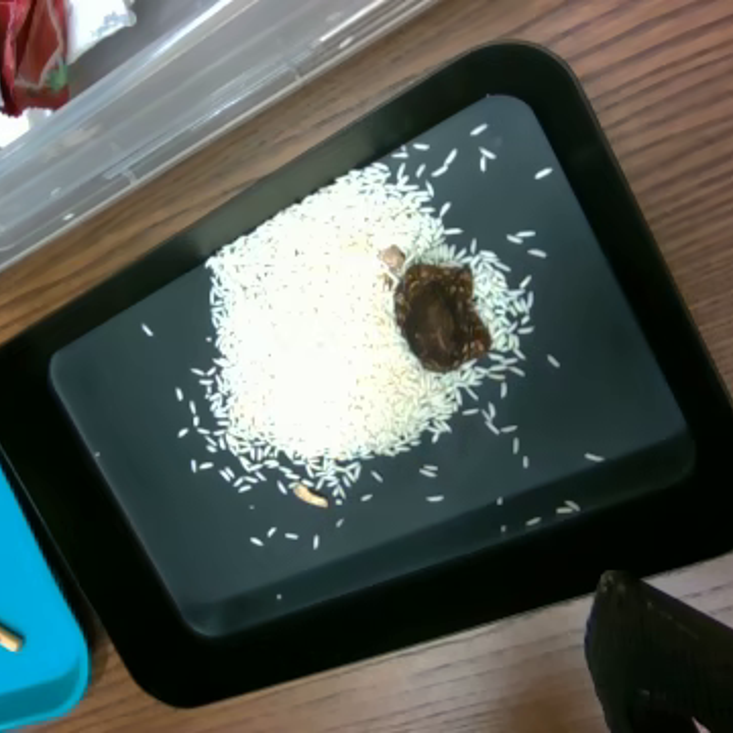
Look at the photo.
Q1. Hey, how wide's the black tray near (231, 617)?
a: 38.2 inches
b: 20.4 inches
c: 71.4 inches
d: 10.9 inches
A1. d

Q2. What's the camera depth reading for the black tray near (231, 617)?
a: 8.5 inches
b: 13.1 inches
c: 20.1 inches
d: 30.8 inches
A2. b

